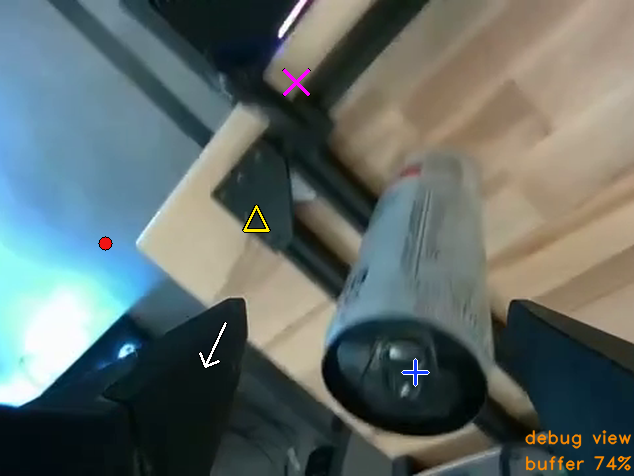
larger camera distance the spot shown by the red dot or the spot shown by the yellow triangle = The spot shown by the red dot
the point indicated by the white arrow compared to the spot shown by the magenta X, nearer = The point indicated by the white arrow
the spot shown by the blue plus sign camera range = 13.4 centimeters
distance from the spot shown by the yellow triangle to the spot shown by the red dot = 165.3 centimeters
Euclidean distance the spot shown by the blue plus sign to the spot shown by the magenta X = 18.5 centimeters
